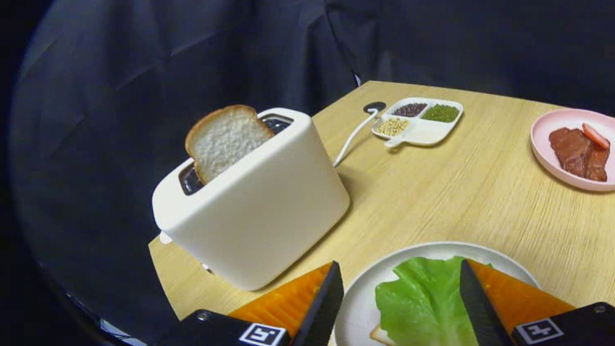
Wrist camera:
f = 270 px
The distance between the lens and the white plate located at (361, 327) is 0.226 metres.
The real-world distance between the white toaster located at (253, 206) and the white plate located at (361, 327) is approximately 0.173 metres.
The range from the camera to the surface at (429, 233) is 0.300 metres.
